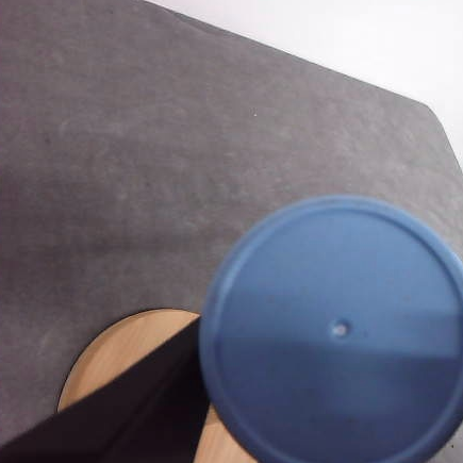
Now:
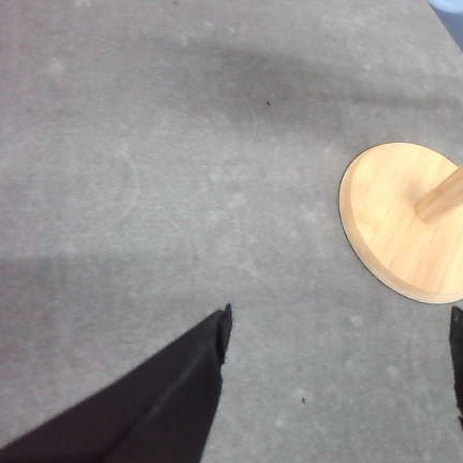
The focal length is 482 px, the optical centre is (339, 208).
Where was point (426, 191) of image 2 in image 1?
hidden
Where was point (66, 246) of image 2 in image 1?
out of view
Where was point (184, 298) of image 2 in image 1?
out of view
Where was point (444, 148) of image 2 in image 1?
hidden
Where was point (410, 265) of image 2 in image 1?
out of view
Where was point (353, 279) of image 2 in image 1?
out of view
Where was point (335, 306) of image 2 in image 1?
out of view
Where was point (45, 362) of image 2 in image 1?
out of view
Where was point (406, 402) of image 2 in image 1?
out of view
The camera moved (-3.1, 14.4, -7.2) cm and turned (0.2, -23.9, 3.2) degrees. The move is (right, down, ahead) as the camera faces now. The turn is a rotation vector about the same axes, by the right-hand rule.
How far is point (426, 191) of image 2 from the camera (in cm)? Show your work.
Same point in image 1: hidden, so can't triangulate
Estimated depth ≈ 43.7 cm
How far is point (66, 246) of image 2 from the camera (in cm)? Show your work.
Same point in image 1: out of view, so can't triangulate
Estimated depth ≈ 30.7 cm
